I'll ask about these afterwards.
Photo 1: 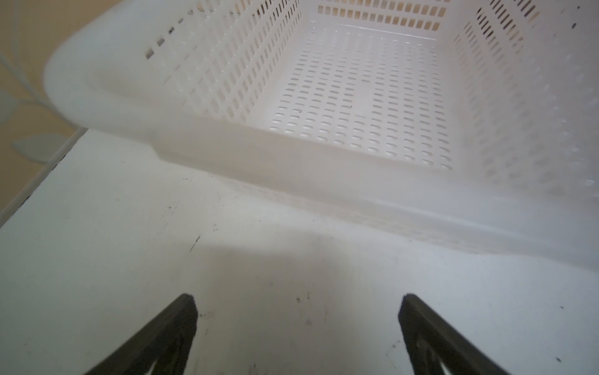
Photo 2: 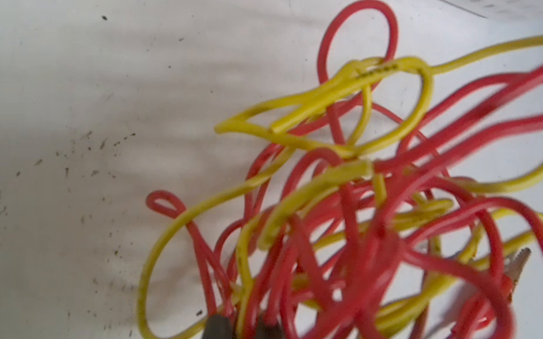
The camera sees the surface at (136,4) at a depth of 15.1 cm.
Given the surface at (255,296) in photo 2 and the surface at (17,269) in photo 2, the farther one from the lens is the surface at (17,269) in photo 2.
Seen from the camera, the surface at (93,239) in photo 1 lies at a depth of 15.3 cm.
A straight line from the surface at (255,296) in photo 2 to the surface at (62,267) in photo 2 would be 8.1 cm long.
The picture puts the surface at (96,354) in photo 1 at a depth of 12.0 cm.
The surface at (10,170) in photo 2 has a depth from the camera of 13.1 cm.
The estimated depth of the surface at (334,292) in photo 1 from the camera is 13.9 cm.
